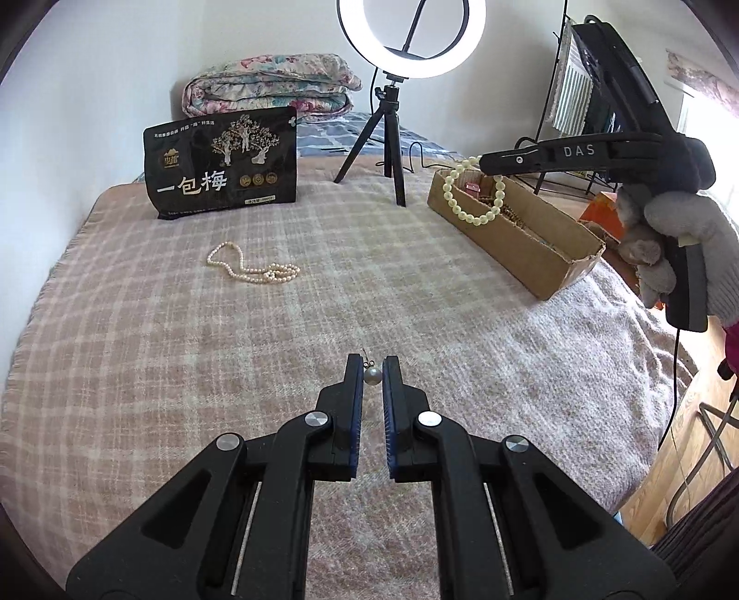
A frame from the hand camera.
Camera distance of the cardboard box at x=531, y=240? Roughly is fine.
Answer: roughly 29 cm
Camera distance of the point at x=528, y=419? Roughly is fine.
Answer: roughly 19 cm
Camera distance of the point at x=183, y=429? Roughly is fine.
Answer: roughly 15 cm
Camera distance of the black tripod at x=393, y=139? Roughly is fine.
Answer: roughly 41 cm
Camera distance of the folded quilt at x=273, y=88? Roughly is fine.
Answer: roughly 88 cm
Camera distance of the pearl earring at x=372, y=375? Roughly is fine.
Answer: roughly 11 cm
